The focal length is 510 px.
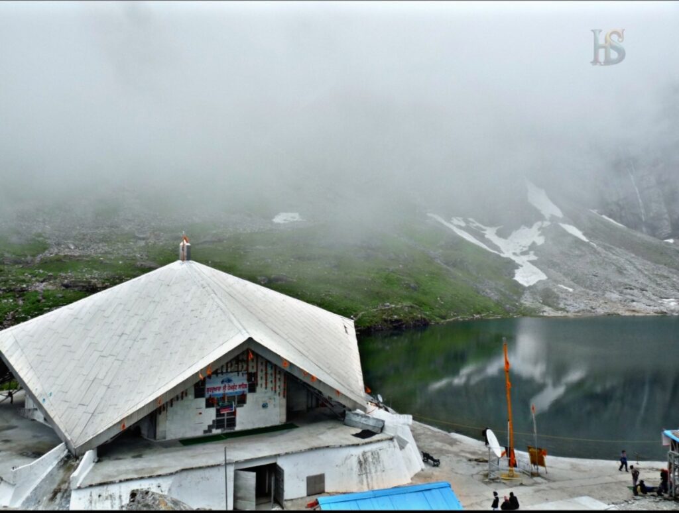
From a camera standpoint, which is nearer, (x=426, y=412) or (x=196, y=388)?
(x=196, y=388)

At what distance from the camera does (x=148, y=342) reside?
24.4 m

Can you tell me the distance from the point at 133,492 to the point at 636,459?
104 feet

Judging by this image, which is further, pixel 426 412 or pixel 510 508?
pixel 426 412

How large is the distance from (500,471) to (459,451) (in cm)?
455

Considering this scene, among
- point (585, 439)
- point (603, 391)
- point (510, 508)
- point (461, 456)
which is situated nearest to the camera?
point (510, 508)

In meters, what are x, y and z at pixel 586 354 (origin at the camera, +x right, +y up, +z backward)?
(36.12, -14.30, -74.75)

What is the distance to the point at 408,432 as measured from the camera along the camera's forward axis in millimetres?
26016

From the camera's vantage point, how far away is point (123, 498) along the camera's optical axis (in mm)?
17422

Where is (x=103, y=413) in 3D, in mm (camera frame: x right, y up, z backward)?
(-9597, -6411, -20812)

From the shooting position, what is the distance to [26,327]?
28609 mm

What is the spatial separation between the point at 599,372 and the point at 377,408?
45658 millimetres

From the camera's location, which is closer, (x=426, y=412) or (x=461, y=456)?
(x=461, y=456)

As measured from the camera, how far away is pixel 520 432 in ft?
129

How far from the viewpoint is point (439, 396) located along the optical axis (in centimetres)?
5075

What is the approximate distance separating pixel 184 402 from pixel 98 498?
19.3 ft

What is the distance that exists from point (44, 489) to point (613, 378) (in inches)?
2366

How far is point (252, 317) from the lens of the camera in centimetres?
2652

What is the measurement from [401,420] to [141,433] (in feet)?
43.0

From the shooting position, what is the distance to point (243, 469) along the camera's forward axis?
20297mm

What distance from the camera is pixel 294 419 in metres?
26.0

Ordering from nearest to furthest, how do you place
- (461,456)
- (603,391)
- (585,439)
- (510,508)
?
1. (510,508)
2. (461,456)
3. (585,439)
4. (603,391)

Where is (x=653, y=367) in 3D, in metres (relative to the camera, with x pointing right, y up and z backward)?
(40.19, -14.22, -65.44)
